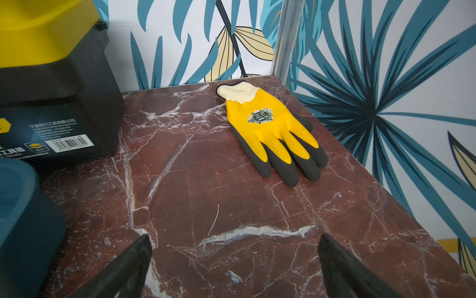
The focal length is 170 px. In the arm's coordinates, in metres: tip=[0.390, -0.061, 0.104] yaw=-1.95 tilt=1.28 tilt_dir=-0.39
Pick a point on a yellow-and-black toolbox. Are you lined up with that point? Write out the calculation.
Yellow-and-black toolbox: at (51, 78)
Where the gripper would land if it went straight down: (231, 280)
Error right in the image ~ -0.164 m
Error up in the image ~ 0.109 m
Image right, in the arm's axes = (cos(yaw), sin(yaw)) = (cos(-1.95), sin(-1.95)) = (-0.370, -0.929)
Image up, in the arm's axes = (-sin(yaw), cos(yaw)) = (0.929, -0.370)
Move = error right * image right + error up * image up = -0.164 * (-0.370, -0.929) + 0.109 * (0.929, -0.370) = (0.162, 0.112) m
Goal = tip + move = (0.390, -0.061) + (0.162, 0.112) = (0.552, 0.051) m
Distance to move = sqrt(0.162**2 + 0.112**2) = 0.197 m
Lined up (within 0.02 m)? 0.197 >= 0.02, so no
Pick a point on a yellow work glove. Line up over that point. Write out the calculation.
Yellow work glove: at (270, 129)
Where the gripper would land if it went straight down: (231, 280)
Error right in the image ~ 0.058 m
Error up in the image ~ 0.176 m
Image right, in the arm's axes = (cos(yaw), sin(yaw)) = (cos(-1.95), sin(-1.95)) = (-0.370, -0.929)
Image up, in the arm's axes = (-sin(yaw), cos(yaw)) = (0.929, -0.370)
Move = error right * image right + error up * image up = 0.058 * (-0.370, -0.929) + 0.176 * (0.929, -0.370) = (0.142, -0.119) m
Goal = tip + move = (0.390, -0.061) + (0.142, -0.119) = (0.532, -0.180) m
Distance to move = sqrt(0.142**2 + (-0.119)**2) = 0.185 m
Lined up already (within 0.02 m)? 0.185 >= 0.02, so no
